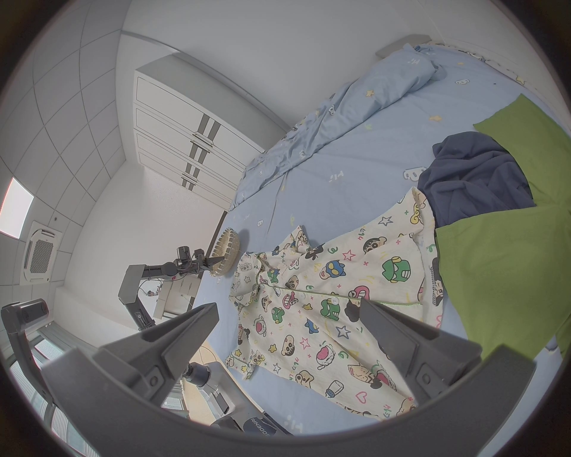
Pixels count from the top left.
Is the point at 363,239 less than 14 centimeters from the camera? No
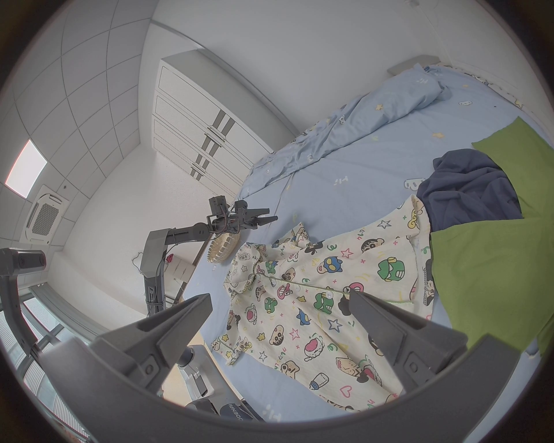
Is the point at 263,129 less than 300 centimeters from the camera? Yes
